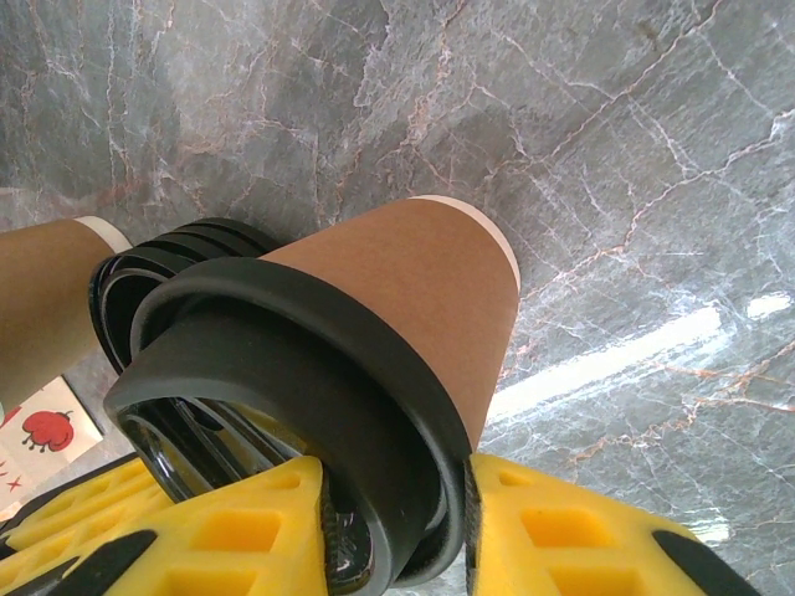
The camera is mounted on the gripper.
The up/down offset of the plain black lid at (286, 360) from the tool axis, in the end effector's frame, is 2.3 cm up.
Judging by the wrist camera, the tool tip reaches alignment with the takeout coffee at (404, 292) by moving up.
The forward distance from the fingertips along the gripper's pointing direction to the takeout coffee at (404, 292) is 1 inch.
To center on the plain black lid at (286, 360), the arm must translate left.
